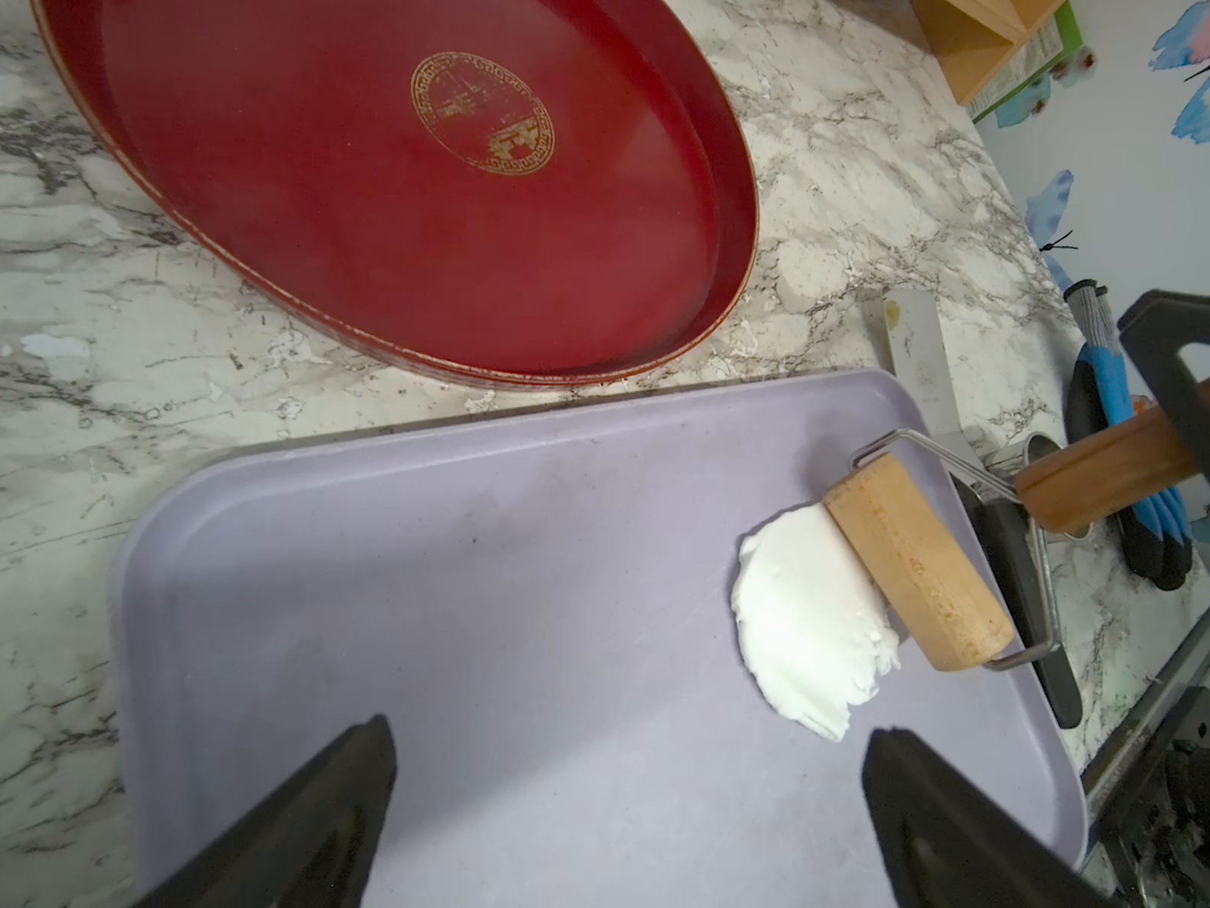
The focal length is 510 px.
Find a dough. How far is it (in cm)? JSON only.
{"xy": [819, 641], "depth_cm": 24.4}
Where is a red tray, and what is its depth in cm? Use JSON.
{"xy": [471, 175], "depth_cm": 23.9}
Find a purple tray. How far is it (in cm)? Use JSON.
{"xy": [481, 578], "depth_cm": 18.6}
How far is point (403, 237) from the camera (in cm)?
21.4
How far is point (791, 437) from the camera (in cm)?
28.1
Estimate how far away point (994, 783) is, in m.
0.267
